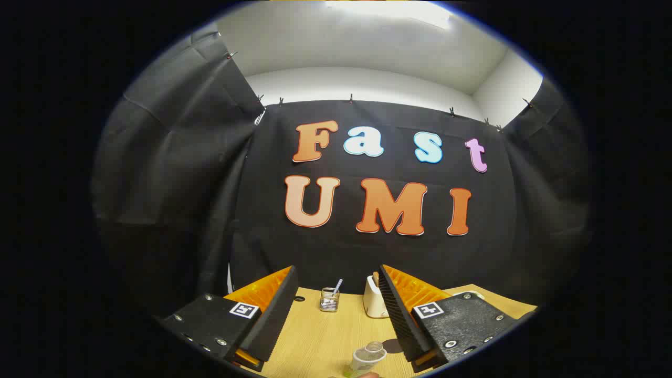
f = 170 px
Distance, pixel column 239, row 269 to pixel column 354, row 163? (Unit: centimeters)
The distance is about 96.7 centimeters.
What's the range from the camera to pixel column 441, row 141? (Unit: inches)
I'd estimate 35.4 inches.
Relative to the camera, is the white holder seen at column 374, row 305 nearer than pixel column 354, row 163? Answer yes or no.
Yes.
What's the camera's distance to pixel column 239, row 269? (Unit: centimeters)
Approximately 79.1 centimeters.
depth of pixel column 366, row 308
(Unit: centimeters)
It's about 52.4 centimeters away.
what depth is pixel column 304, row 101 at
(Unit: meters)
Somewhere near 1.113 meters.
